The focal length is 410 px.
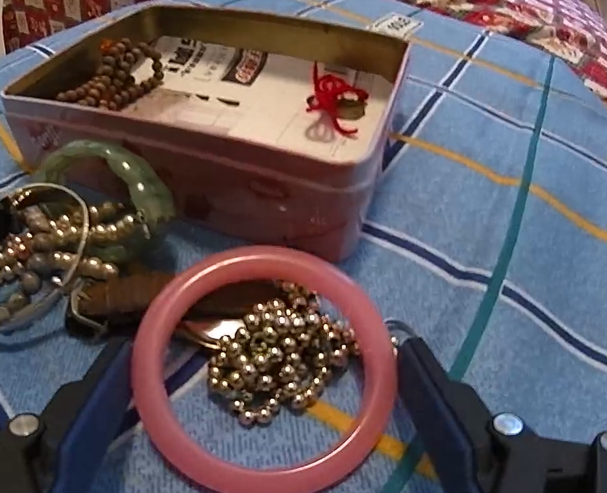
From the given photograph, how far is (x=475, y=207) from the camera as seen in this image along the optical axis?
18.9 cm

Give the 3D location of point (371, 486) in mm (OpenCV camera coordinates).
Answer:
(21, 70, 102)

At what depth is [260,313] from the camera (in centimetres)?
12.9

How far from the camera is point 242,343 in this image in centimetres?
12.3

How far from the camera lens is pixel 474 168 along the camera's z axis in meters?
0.212

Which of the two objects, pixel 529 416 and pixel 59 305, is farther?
pixel 59 305

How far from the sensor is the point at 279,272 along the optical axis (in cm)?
13.0

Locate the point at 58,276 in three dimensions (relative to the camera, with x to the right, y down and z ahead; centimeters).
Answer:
(-9.4, 1.2, 13.5)

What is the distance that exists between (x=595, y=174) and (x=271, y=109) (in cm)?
22.1

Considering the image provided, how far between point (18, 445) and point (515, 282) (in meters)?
0.179

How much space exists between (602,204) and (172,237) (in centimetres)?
24.4

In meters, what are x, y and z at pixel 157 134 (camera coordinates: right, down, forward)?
(-0.056, -0.043, 0.145)

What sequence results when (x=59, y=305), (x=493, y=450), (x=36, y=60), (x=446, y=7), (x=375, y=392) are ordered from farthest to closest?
(x=446, y=7) > (x=36, y=60) > (x=59, y=305) > (x=375, y=392) > (x=493, y=450)

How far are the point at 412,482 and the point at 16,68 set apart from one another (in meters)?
0.390

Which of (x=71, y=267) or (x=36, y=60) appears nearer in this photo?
(x=71, y=267)

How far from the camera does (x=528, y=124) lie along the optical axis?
0.250m

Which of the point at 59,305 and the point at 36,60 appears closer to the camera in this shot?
the point at 59,305

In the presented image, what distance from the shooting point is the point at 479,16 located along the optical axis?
44.1 centimetres

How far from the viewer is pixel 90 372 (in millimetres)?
85

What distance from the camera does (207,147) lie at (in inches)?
5.58

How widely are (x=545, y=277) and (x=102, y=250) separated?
0.187 m

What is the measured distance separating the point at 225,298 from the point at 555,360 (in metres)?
0.130

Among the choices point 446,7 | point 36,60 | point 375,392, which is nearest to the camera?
point 375,392
